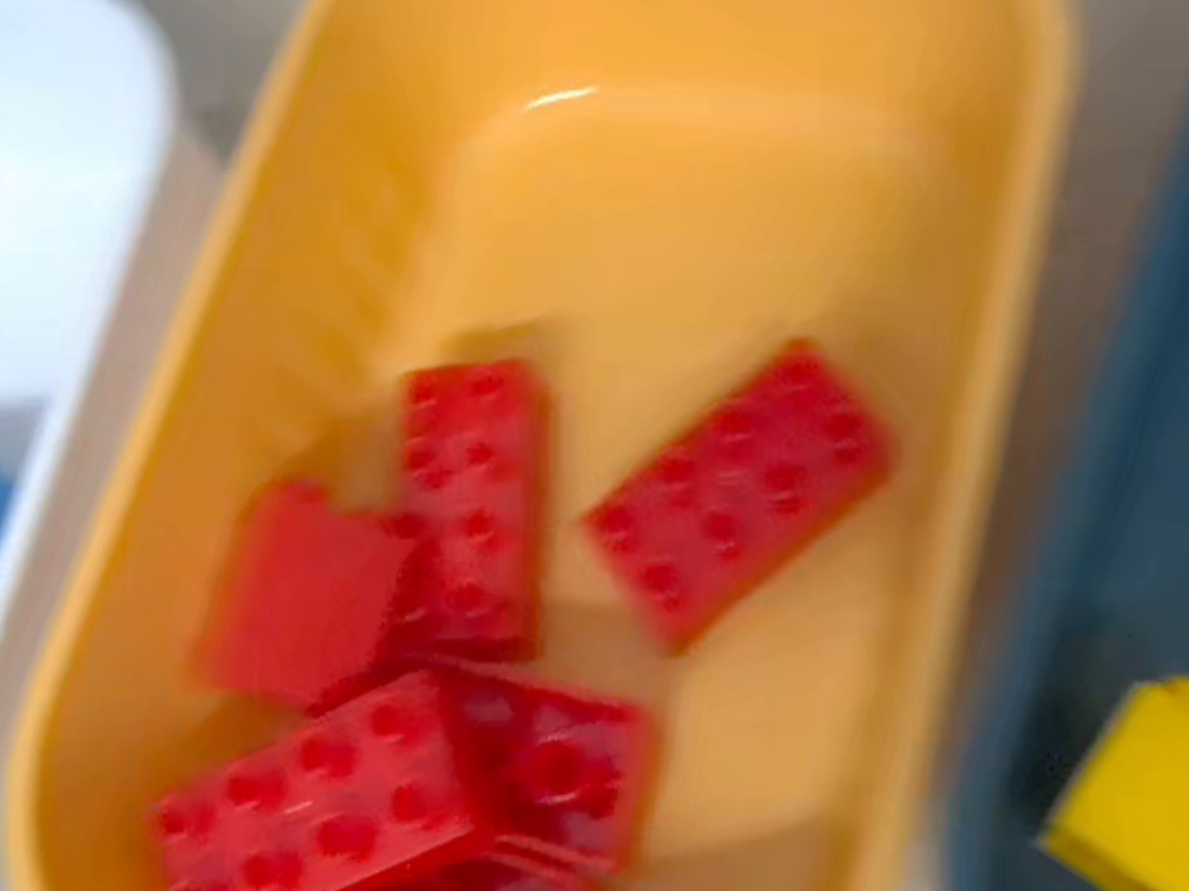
Query: One person says the yellow brick located at <1162, 823> is left of the red lego located at <789, 448> in the camera view; another says right. Which word did the mistaken person use: left or right?
Result: Left.
Query: If a robot planned a grasp for the yellow tub located at <664, 109> assuming it was the size of the yellow brick located at <1162, 823>, would it overestimate or underestimate the object's width?
Result: Underestimate.
Query: To slide the yellow brick located at <1162, 823> toward the centre of the photo, which side of it should you push on, left or right?
Result: Right.
Query: If this photo were rotated 180 degrees, which would then sit nearer the bottom edge, the red lego located at <789, 448> or the yellow brick located at <1162, 823>?
Result: The red lego.
